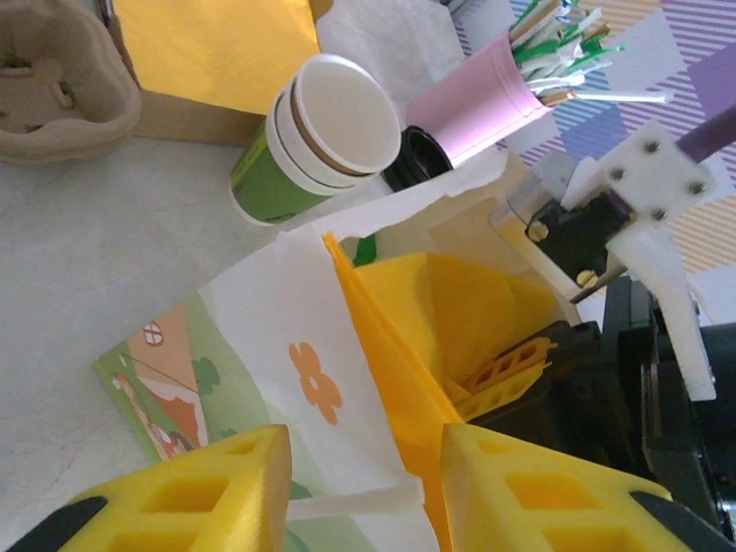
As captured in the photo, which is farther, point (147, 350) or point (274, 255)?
point (147, 350)

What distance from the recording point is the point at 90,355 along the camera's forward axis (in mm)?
298

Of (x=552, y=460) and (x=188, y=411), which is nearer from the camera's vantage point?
(x=552, y=460)

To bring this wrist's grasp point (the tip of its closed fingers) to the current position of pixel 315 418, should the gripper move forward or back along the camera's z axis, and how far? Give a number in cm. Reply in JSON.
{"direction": "forward", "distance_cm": 3.8}

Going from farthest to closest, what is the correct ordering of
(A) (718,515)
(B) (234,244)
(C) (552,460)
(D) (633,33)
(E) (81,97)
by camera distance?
(D) (633,33) → (B) (234,244) → (E) (81,97) → (A) (718,515) → (C) (552,460)

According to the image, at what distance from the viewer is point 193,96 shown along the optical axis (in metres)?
0.342

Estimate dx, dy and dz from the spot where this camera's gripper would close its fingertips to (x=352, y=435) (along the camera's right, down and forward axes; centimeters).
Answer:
(-0.3, 0.6, 2.5)

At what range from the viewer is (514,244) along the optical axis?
134mm

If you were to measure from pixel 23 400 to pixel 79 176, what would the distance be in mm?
157

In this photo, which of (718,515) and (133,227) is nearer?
(718,515)

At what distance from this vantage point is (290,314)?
4.82 inches

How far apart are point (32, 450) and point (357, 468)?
248 millimetres

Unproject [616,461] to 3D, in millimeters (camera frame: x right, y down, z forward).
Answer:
(81, 58, 142)

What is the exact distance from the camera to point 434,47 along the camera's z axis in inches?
26.96

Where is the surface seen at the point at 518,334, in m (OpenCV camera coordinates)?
(0.073, 0.026, 0.210)

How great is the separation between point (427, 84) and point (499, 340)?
529 millimetres

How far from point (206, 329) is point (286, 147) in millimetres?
177

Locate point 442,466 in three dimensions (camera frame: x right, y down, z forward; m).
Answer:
(0.017, 0.040, 0.094)

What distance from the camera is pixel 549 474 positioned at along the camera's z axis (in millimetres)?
70

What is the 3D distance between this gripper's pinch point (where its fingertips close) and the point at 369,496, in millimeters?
34

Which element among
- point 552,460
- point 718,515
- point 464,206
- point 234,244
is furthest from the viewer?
point 234,244

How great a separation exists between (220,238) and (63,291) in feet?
0.397

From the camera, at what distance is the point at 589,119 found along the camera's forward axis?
67.8 centimetres

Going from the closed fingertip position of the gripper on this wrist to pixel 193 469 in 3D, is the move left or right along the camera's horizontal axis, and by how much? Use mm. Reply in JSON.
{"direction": "left", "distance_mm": 27}

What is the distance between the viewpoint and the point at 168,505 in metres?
0.070

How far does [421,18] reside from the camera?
0.683 m

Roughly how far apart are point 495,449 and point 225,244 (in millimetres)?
337
